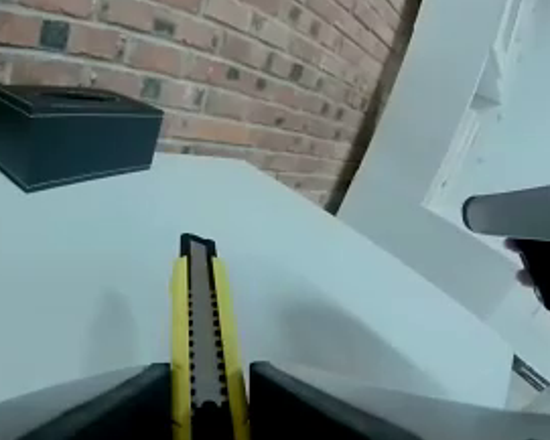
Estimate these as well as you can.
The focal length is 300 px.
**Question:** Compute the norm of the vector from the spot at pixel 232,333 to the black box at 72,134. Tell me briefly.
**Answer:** distance from the spot at pixel 232,333 to the black box at 72,134 is roughly 0.281 m

